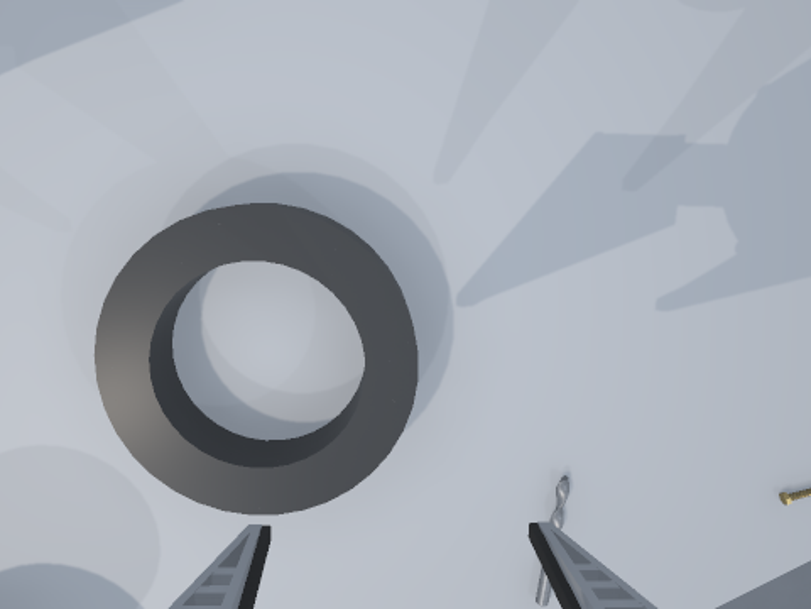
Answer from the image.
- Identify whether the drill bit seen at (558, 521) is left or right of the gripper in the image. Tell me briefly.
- The drill bit seen at (558, 521)? right.
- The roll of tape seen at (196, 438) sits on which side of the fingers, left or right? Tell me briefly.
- Left!
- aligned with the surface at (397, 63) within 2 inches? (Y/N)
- N
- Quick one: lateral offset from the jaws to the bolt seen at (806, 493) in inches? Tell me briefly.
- 6.9 inches to the right, more or less.
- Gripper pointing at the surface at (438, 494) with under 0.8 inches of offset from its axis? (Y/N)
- N
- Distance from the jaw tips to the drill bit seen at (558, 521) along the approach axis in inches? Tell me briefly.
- Roughly 3.5 inches ahead of the tips.
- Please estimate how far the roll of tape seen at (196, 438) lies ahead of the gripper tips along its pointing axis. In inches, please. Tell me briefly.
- Estimated 3.0 inches.
